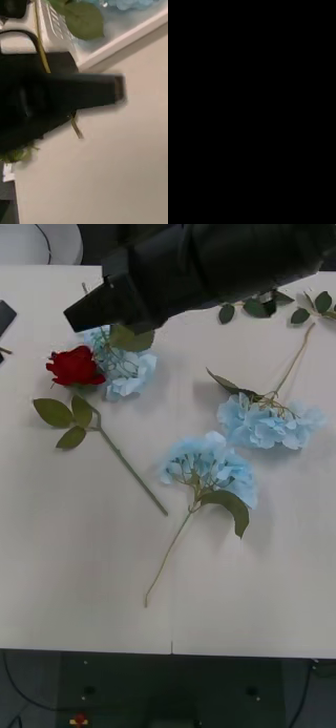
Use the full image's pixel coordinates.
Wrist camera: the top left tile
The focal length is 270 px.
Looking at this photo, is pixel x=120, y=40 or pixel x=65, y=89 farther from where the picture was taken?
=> pixel x=120, y=40
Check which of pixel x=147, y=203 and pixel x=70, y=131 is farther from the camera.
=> pixel x=70, y=131
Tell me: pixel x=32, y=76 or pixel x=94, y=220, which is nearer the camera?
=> pixel x=32, y=76
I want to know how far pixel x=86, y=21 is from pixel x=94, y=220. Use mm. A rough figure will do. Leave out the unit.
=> 397
